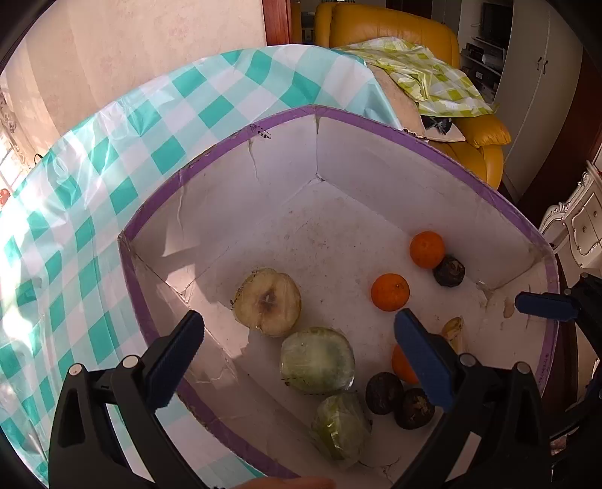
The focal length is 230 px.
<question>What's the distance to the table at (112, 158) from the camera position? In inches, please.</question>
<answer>Around 12.5 inches.</answer>
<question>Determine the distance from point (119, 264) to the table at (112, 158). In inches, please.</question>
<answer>They're about 9.1 inches apart.</answer>
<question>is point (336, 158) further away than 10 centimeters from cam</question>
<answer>Yes</answer>
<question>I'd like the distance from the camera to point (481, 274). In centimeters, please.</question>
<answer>About 20.9 centimeters from the camera.</answer>
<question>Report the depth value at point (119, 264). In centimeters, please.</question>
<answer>26.1 centimeters or so.</answer>
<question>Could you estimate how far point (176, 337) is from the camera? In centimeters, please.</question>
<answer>That's 8.1 centimeters.</answer>
